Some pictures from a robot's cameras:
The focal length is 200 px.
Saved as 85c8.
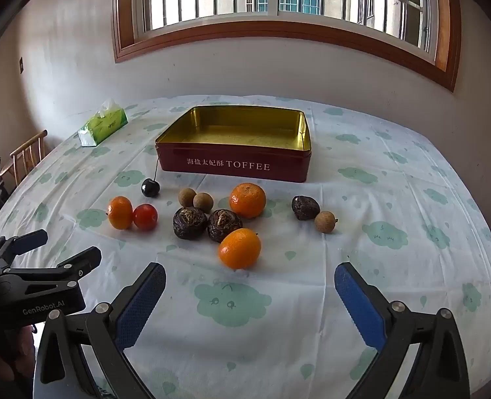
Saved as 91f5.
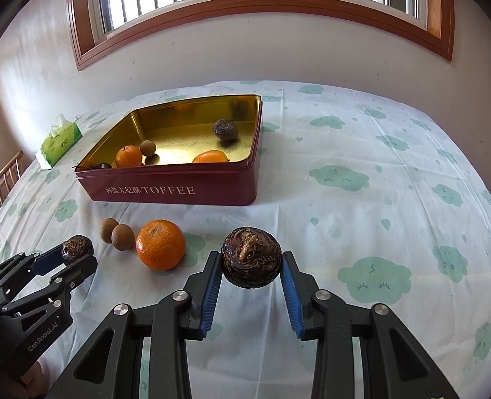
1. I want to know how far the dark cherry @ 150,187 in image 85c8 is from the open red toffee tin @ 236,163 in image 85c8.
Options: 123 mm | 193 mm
123 mm
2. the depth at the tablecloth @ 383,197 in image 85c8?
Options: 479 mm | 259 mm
259 mm
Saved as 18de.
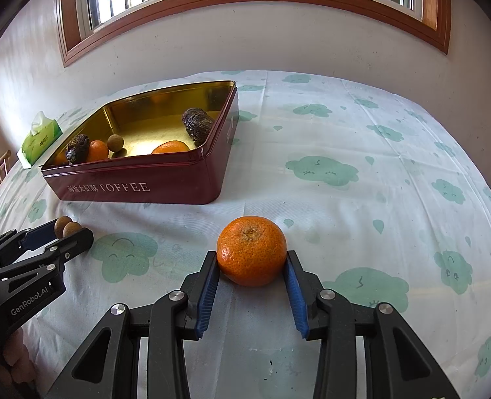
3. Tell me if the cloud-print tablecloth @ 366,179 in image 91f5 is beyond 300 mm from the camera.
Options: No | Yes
No
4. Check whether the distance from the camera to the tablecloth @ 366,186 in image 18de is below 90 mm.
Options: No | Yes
No
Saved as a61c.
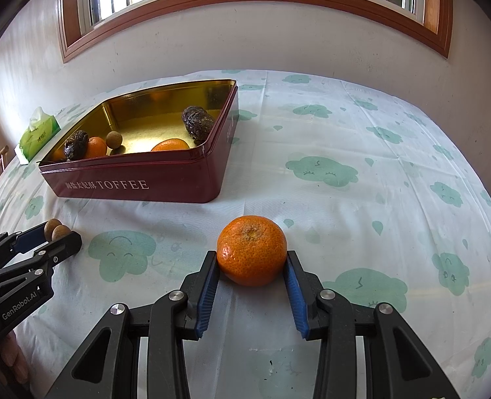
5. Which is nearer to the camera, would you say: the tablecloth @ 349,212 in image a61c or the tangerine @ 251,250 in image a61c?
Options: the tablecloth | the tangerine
the tangerine
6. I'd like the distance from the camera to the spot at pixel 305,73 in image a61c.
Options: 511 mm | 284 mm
511 mm
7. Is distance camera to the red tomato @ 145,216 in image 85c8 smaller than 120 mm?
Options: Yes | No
No
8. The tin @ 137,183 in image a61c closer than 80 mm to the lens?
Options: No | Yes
No
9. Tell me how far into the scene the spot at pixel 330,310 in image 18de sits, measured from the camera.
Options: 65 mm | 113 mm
65 mm
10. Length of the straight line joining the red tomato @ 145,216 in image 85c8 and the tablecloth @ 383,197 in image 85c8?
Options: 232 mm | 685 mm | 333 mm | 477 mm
333 mm
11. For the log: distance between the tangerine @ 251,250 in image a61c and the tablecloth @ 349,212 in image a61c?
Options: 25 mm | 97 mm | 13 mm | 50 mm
97 mm
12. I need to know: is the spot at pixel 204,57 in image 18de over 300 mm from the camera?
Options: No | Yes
Yes
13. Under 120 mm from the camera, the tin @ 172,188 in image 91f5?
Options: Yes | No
No
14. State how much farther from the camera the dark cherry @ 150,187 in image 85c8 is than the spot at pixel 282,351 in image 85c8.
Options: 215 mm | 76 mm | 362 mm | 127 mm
127 mm
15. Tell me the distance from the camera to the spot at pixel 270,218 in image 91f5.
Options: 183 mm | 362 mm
183 mm
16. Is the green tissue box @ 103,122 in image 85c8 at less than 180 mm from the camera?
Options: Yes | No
No
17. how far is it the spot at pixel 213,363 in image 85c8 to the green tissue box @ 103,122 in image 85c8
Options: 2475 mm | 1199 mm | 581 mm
581 mm
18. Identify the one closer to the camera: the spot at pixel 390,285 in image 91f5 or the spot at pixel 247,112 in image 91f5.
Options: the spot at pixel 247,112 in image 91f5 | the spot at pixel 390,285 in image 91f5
the spot at pixel 390,285 in image 91f5
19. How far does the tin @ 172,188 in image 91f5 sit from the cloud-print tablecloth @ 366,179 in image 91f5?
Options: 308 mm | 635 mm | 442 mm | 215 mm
215 mm
